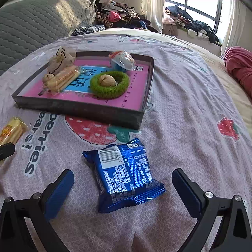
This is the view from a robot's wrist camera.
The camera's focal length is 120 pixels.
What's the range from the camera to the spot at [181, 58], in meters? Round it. 0.38 m
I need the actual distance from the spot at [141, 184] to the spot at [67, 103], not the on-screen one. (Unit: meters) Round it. 0.15 m
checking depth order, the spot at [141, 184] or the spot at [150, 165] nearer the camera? the spot at [141, 184]
